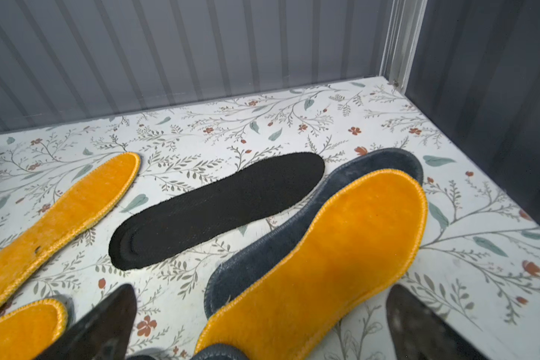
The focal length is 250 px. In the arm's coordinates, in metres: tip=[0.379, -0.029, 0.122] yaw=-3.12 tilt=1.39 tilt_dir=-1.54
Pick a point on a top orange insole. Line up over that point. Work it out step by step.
Top orange insole: at (323, 257)
Spot straight below the gripper: below the picture
Error right in the picture ≈ 0.039 m
Error up in the picture ≈ 0.072 m
Picture right, in the arm's axes = (cos(yaw), sin(yaw)) = (cos(-3.12), sin(-3.12)) = (-1.000, -0.022)
Picture up, in the arm's axes = (-sin(yaw), cos(yaw)) = (0.022, -1.000)
Move = error right × picture right + error up × picture up = 0.039 × (-1.000, -0.022) + 0.072 × (0.022, -1.000) = (-0.037, -0.073) m
Target = tip + move = (0.379, -0.029) + (-0.037, -0.073) = (0.342, -0.102) m
Distance to move = √((-0.037)² + (-0.073)²) = 0.082 m
Lined up to begin with (within 0.02 m)? 0.082 ≥ 0.02, so no
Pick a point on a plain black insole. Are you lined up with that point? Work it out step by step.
Plain black insole: at (218, 206)
Spot straight below the gripper: below the picture
Error right in the picture ≈ -0.059 m
Error up in the picture ≈ 0.136 m
Picture right, in the arm's axes = (cos(yaw), sin(yaw)) = (cos(-3.12), sin(-3.12)) = (-1.000, -0.022)
Picture up, in the arm's axes = (-sin(yaw), cos(yaw)) = (0.022, -1.000)
Move = error right × picture right + error up × picture up = -0.059 × (-1.000, -0.022) + 0.136 × (0.022, -1.000) = (0.062, -0.135) m
Target = tip + move = (0.379, -0.029) + (0.062, -0.135) = (0.441, -0.164) m
Distance to move = √(0.062² + (-0.135)²) = 0.149 m
Lined up (within 0.02 m)? 0.149 ≥ 0.02, so no
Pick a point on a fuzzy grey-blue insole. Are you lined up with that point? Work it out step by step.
Fuzzy grey-blue insole: at (362, 165)
Spot straight below the gripper: below the picture
Error right in the picture ≈ 0.103 m
Error up in the picture ≈ 0.178 m
Picture right, in the arm's axes = (cos(yaw), sin(yaw)) = (cos(-3.12), sin(-3.12)) = (-1.000, -0.022)
Picture up, in the arm's axes = (-sin(yaw), cos(yaw)) = (0.022, -1.000)
Move = error right × picture right + error up × picture up = 0.103 × (-1.000, -0.022) + 0.178 × (0.022, -1.000) = (-0.099, -0.180) m
Target = tip + move = (0.379, -0.029) + (-0.099, -0.180) = (0.280, -0.209) m
Distance to move = √((-0.099)² + (-0.180)²) = 0.205 m
Lined up (within 0.02 m)? 0.205 ≥ 0.02, so no
